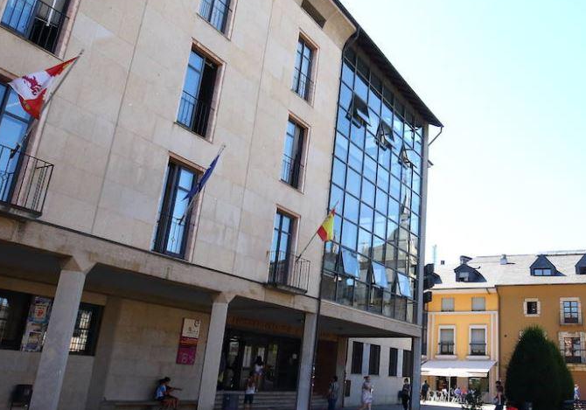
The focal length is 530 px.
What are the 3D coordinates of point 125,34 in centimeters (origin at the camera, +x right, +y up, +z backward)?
(-425, 445, -1489)

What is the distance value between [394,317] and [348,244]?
547cm

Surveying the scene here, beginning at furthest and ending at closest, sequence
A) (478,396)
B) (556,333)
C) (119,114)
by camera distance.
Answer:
(556,333) → (478,396) → (119,114)

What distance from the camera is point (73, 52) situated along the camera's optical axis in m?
13.7

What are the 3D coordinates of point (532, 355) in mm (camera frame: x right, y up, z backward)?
(10918, -6884, -22746)

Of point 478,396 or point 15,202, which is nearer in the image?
point 15,202

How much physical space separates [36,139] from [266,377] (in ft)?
53.1

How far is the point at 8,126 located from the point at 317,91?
12543 mm

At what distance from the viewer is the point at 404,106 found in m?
29.8

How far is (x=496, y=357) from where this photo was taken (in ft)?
149

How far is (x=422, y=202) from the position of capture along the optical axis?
30.3 metres

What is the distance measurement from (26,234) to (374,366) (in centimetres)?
2474

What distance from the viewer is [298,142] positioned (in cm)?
2166

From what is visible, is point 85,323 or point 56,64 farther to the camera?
point 85,323

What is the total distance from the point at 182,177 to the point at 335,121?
9104mm

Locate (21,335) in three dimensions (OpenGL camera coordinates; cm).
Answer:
(-781, -385, -1704)

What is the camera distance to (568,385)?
77.8ft

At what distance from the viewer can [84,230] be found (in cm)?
1348

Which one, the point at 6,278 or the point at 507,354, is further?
the point at 507,354

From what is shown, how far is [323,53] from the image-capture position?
75.8 feet

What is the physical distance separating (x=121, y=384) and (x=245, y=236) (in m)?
6.59

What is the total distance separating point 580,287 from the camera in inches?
1737

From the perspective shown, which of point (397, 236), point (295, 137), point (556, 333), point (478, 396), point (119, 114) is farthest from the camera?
point (556, 333)
